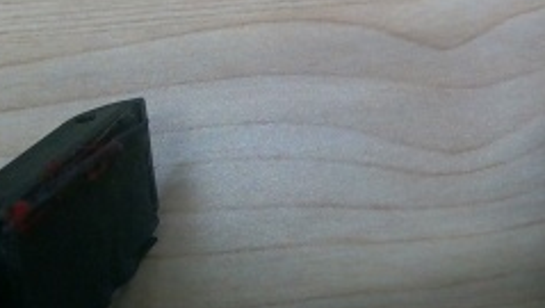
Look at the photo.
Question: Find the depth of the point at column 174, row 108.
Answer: ~14.5 centimeters.

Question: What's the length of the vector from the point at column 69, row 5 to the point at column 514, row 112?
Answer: ~13.9 centimeters.

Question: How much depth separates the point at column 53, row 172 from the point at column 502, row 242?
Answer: ~5.2 centimeters.

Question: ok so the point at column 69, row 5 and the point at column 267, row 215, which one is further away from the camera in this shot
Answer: The point at column 69, row 5.

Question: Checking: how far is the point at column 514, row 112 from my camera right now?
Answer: ~13.6 centimeters.

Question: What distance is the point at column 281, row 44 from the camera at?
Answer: ~14.9 centimeters.

